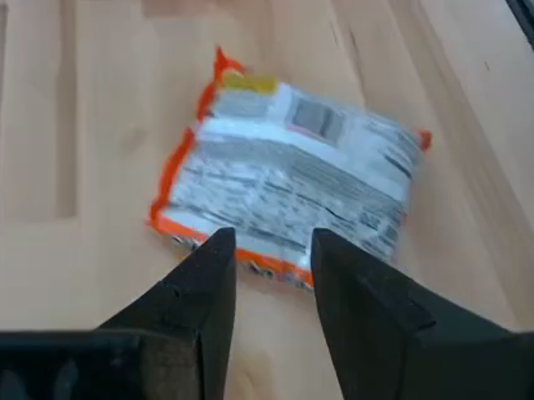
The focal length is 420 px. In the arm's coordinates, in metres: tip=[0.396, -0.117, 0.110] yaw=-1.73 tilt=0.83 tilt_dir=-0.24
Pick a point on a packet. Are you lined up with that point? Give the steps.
Packet: at (292, 163)
Where the gripper would land if it went straight down: (237, 311)
Gap right in the picture ≈ 0.022 m
Gap up in the picture ≈ 0.062 m
Picture right, in the arm's axes = (cos(yaw), sin(yaw)) = (cos(-1.73), sin(-1.73)) = (-0.159, -0.987)
Picture up, in the arm's axes = (-sin(yaw), cos(yaw)) = (0.987, -0.159)
Move = gap right · picture right + gap up · picture up = 0.022 · (-0.159, -0.987) + 0.062 · (0.987, -0.159) = (0.058, -0.032) m
New position = tip + move = (0.396, -0.117) + (0.058, -0.032) = (0.454, -0.149) m
Length of the move = √(0.058² + (-0.032)²) = 0.066 m
Lined up (within 0.02 m)? 0.066 ≥ 0.02, so no
